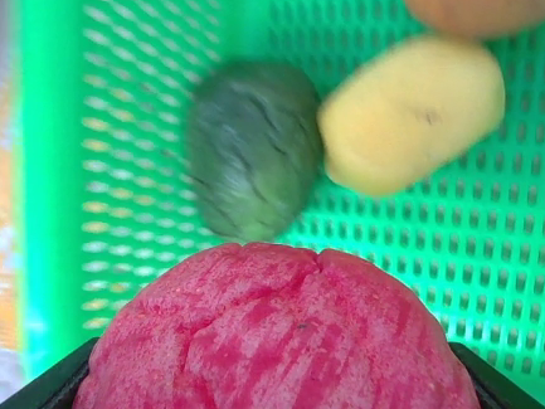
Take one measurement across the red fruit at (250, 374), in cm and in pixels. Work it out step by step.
Real size ≈ 6.1 cm
Endpoints: (87, 374), (467, 374)
Size in pixels = 467 − 87 = 380 px
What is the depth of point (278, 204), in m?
0.18
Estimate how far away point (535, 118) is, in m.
0.19
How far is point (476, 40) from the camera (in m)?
0.17
